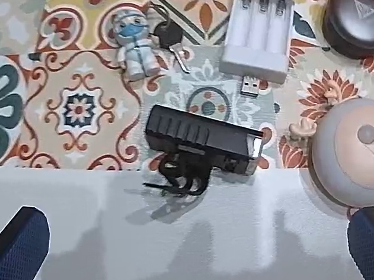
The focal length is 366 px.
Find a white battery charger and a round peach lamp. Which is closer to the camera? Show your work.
White battery charger: pixel (259, 40), depth ≈ 26.3 cm
Round peach lamp: pixel (363, 158), depth ≈ 20.1 cm
Comparison: 20.1 < 26.3
Answer: round peach lamp
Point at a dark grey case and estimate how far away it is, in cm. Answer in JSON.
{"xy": [358, 13], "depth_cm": 24.6}
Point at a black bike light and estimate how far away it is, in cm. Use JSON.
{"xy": [203, 146], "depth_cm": 21.1}
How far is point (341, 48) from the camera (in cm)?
25.7
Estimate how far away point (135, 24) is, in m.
0.247
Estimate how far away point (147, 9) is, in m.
0.283
